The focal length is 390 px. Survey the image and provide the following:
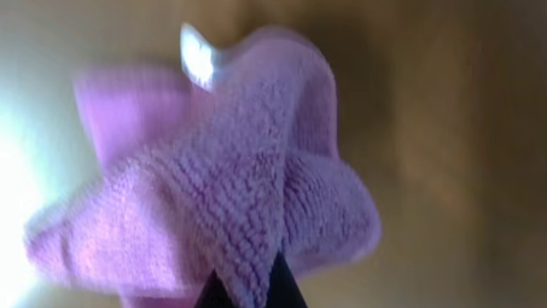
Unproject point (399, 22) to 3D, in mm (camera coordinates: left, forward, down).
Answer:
(-89, 280, -94)

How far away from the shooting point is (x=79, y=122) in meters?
0.238

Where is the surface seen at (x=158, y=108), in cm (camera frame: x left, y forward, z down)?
(7.4, 24.8, -3.0)

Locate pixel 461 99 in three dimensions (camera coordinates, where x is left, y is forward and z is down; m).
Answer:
(-0.144, 0.307, -0.042)

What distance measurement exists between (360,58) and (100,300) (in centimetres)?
24.7

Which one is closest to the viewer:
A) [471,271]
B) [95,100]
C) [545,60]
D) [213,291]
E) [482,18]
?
[213,291]

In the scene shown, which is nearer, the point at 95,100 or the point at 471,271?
the point at 95,100

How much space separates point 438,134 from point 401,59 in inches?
2.63

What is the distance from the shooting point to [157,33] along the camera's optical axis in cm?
23.9

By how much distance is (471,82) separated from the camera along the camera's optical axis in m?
0.306

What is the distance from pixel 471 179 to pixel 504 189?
0.113 ft

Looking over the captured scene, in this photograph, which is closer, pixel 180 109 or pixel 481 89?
pixel 180 109

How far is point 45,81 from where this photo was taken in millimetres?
229

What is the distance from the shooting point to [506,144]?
0.327 m

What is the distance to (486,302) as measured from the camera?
0.357 metres

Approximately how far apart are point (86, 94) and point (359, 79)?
0.603ft

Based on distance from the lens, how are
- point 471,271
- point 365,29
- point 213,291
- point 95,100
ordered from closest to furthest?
point 213,291, point 95,100, point 365,29, point 471,271

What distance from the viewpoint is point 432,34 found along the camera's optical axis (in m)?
0.289

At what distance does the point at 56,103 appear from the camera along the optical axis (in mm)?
233

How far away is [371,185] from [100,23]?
0.219 m

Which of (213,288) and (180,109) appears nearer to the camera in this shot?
(213,288)

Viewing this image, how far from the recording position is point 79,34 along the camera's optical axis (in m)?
0.228

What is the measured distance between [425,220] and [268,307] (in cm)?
28.3
